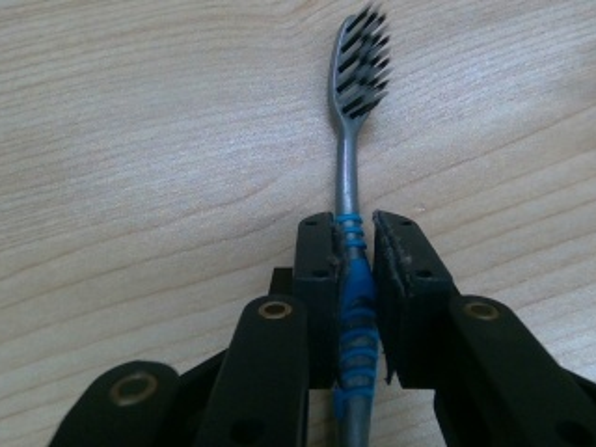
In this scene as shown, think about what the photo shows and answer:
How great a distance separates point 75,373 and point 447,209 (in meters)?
0.112

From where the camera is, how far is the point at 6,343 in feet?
0.375

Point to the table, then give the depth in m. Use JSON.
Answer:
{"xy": [107, 140], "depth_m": 0.121}

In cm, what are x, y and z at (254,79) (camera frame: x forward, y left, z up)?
(12.1, 1.3, 4.3)

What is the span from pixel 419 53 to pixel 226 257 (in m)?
0.083

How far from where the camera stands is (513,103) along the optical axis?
11.6cm

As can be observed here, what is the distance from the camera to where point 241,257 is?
0.114 metres

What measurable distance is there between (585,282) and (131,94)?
0.141m

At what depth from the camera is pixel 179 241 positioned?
115 millimetres

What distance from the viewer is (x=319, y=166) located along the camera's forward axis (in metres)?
0.116

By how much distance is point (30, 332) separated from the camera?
0.114 m

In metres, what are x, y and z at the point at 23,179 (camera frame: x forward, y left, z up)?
(0.120, 0.080, 0.013)

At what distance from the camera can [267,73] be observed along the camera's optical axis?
0.121m

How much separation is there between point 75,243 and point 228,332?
51 millimetres

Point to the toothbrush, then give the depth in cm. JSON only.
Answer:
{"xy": [354, 140], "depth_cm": 11.0}

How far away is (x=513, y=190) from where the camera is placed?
0.368 feet
